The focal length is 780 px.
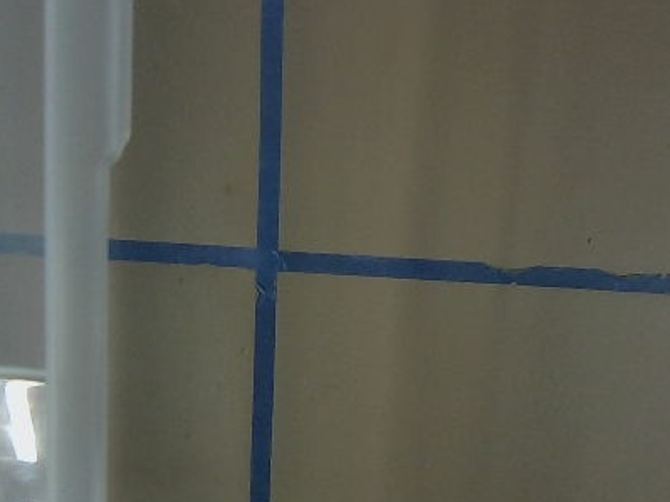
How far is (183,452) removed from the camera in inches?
15.32

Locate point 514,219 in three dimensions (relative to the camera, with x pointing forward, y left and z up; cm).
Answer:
(35.1, -8.2, 1.5)

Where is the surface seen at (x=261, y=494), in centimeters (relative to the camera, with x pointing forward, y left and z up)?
(38.9, 3.7, -12.2)

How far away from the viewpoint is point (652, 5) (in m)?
0.328

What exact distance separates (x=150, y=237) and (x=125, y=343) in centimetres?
5.4

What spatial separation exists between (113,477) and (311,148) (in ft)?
0.633

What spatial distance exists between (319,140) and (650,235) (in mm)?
157

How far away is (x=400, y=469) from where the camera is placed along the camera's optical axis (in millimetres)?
380

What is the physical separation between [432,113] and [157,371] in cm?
18.0

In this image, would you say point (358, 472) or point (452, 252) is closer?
point (452, 252)

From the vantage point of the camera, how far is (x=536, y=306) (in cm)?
35.8

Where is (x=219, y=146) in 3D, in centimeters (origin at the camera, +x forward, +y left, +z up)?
(35.9, 5.2, 4.7)

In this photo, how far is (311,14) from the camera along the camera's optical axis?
0.344m

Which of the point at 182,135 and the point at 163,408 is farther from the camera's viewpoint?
the point at 163,408

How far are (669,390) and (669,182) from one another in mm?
100

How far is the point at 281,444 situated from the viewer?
15.08 inches

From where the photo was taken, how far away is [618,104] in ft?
1.107

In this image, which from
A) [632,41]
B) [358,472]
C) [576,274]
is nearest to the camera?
[632,41]

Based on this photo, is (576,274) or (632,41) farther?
(576,274)

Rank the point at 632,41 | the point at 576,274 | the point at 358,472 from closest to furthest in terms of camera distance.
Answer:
the point at 632,41, the point at 576,274, the point at 358,472

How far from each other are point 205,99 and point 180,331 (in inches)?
4.33

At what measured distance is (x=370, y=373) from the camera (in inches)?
14.65

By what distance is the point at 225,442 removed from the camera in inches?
15.20
